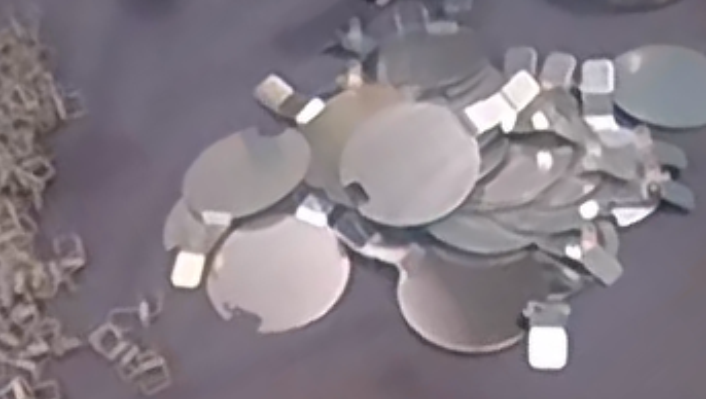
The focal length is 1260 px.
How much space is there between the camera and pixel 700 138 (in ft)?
1.726

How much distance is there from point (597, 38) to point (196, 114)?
0.622 ft

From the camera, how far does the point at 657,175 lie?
50.0 centimetres

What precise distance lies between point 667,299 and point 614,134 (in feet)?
0.262

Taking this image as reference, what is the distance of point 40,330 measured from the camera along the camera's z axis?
48.5 centimetres

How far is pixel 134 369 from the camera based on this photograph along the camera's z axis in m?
0.466

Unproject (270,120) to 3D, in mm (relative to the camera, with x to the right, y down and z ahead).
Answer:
(-36, -35, 555)

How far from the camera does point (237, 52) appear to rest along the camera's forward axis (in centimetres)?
58.3

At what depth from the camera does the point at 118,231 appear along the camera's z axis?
1.684ft

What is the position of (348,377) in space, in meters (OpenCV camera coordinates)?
(-0.001, 0.064, 0.454)

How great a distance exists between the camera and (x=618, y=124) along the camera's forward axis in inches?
20.83

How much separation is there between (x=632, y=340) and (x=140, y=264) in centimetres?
19.4

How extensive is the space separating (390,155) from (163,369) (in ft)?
0.399

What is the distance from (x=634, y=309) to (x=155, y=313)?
0.182 meters

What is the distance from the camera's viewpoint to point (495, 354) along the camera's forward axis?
0.459m

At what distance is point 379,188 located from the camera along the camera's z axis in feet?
1.637

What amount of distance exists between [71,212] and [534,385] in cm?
20.4

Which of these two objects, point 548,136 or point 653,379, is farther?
point 548,136

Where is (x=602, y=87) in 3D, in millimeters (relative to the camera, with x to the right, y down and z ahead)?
(109, -49, 545)
